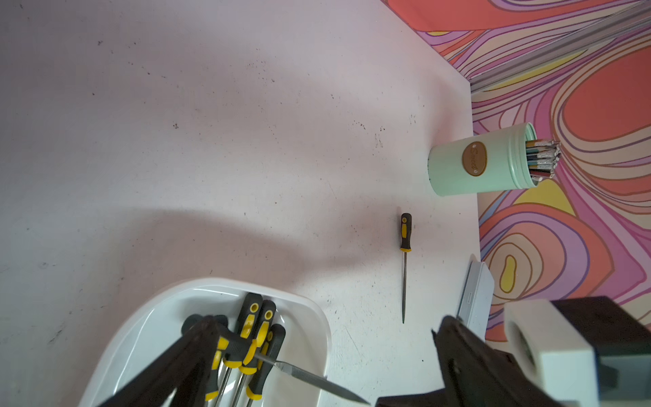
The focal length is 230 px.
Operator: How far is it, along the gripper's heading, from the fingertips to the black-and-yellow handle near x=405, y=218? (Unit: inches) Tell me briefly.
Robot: Around 10.6 in to go.
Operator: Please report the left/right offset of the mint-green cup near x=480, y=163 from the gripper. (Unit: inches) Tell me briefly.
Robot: About 10.5 in right.
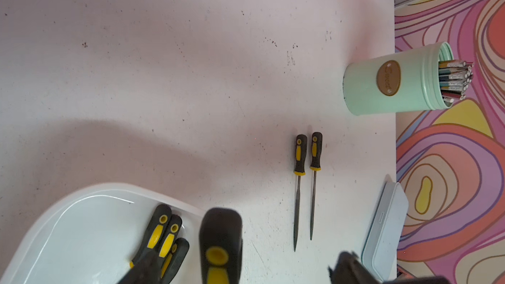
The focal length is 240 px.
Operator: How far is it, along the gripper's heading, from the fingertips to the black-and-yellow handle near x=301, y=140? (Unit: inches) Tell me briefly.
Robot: Around 10.7 in to go.
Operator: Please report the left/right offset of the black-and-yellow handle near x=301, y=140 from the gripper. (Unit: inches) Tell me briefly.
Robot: About 3.4 in right.
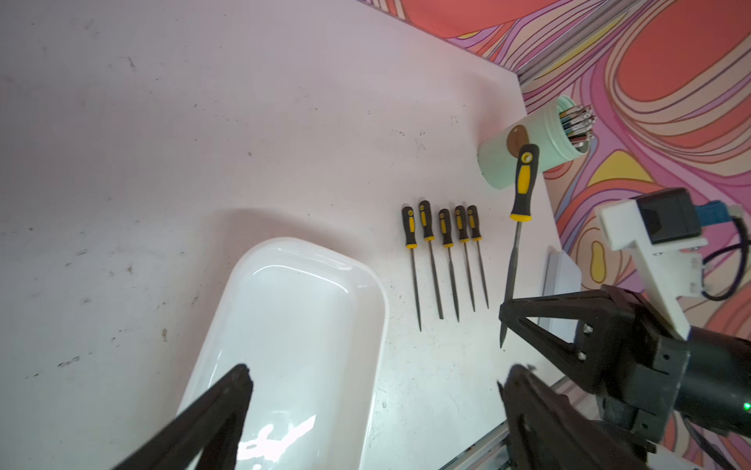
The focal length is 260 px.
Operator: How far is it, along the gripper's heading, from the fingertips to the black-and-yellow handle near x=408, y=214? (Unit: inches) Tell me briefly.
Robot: Around 12.2 in to go.
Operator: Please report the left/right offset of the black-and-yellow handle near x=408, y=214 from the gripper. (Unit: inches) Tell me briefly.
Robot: About 1.9 in right.
